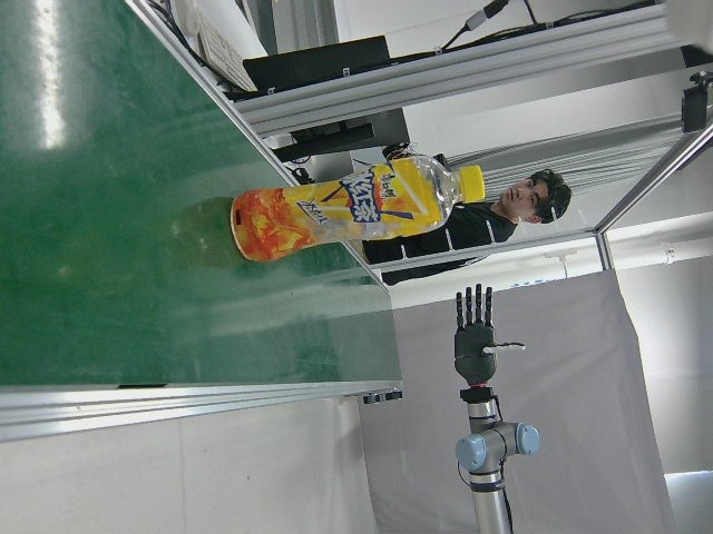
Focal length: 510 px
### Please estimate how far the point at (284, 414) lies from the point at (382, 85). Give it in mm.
693 mm

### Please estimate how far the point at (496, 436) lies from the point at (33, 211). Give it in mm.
1227 mm

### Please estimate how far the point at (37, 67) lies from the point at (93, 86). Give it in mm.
40 mm

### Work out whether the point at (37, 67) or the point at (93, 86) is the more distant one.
the point at (93, 86)

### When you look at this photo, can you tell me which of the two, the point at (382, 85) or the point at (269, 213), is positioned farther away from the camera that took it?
the point at (382, 85)

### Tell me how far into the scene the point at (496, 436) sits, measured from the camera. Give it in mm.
1262 mm

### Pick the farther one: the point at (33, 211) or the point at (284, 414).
the point at (284, 414)

